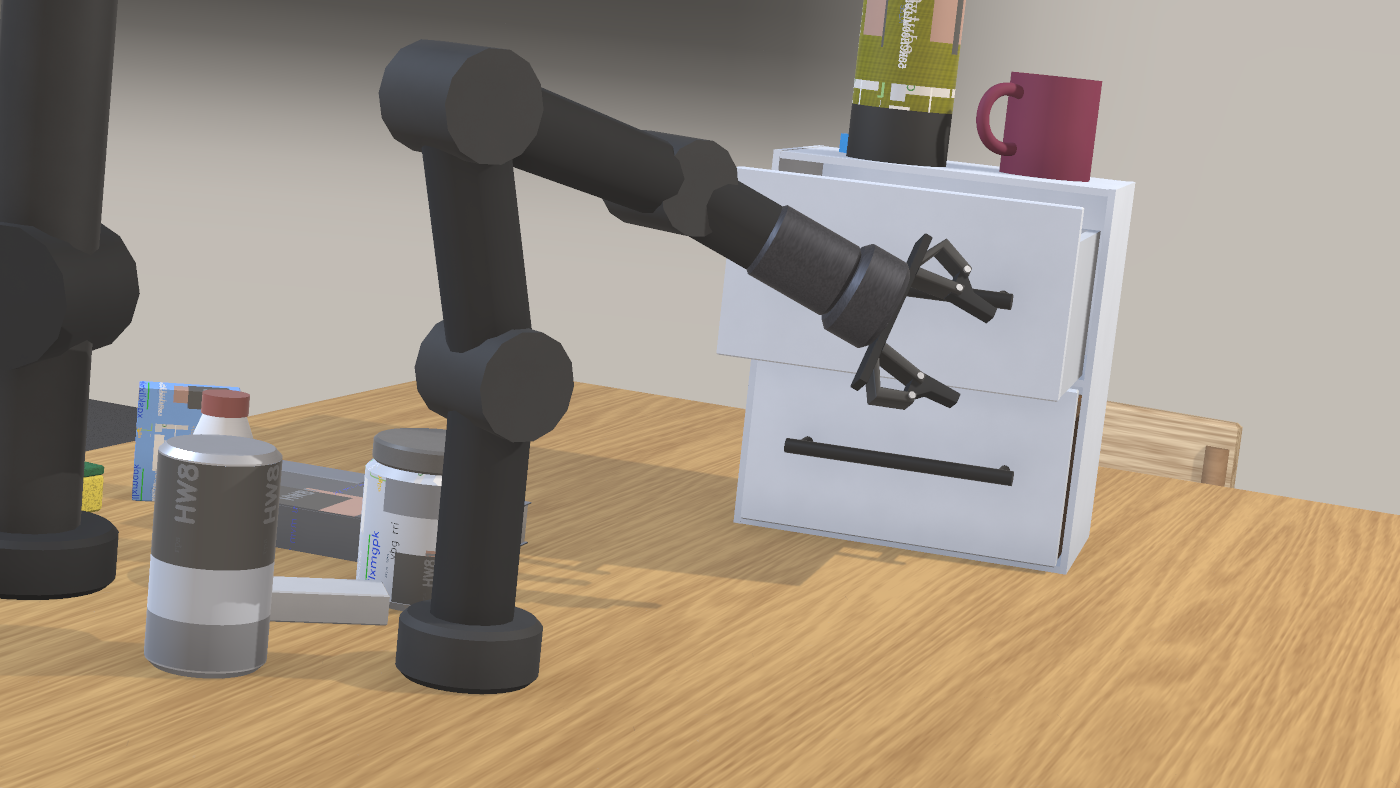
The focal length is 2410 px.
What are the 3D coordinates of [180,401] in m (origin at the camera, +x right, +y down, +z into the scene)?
(-0.365, 0.005, 1.692)

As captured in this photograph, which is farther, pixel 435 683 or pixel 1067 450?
pixel 1067 450

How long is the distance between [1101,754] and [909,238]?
443mm

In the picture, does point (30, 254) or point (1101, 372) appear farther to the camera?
point (1101, 372)

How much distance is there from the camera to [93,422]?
21.535 feet

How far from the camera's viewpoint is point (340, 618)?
56.10 inches

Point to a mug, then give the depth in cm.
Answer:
(1044, 125), 179.2 cm

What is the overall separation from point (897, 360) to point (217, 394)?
432 mm

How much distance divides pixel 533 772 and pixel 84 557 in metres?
0.38

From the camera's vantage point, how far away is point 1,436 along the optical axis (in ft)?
4.63

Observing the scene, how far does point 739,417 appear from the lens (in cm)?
233.7

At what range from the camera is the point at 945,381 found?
1.64m

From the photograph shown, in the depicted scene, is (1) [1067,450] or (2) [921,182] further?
(2) [921,182]

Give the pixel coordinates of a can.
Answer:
(212,555)

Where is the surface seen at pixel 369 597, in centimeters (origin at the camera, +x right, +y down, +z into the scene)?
(-19.6, 12.1, 142.7)

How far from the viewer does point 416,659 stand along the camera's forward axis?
4.308 feet

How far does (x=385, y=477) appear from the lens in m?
1.46

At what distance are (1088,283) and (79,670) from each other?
79.4cm

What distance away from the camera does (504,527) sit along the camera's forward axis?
131.5cm
